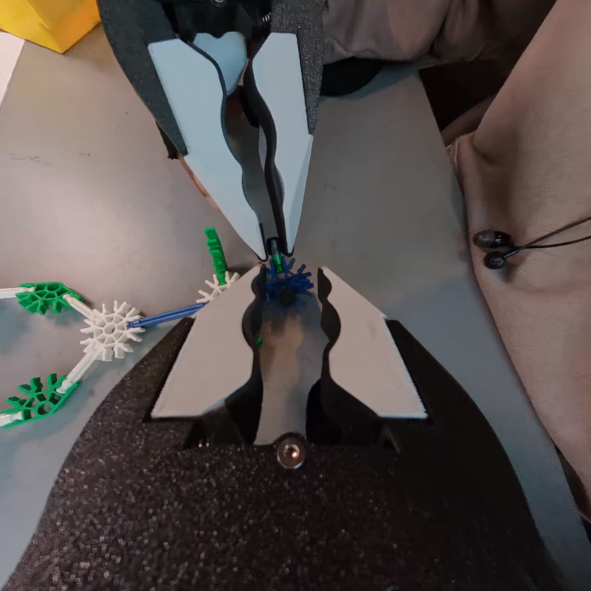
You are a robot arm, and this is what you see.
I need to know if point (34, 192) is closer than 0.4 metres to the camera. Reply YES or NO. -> YES
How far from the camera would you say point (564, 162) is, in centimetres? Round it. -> 13 centimetres
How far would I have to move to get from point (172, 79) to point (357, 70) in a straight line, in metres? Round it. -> 0.20 metres
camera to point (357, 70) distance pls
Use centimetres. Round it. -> 23 centimetres
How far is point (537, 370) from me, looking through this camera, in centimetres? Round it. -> 15 centimetres
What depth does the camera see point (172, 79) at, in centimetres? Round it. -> 11 centimetres
